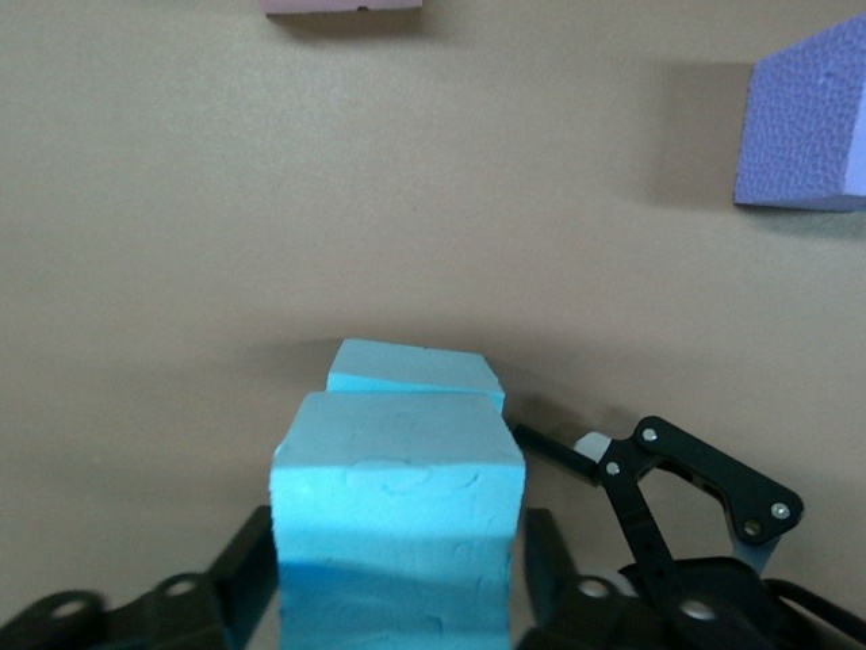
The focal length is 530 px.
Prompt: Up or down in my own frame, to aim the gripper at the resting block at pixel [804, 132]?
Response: up

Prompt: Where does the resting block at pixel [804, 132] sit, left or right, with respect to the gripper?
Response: right

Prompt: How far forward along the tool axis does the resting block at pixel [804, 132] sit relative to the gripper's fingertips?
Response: 0.033 m

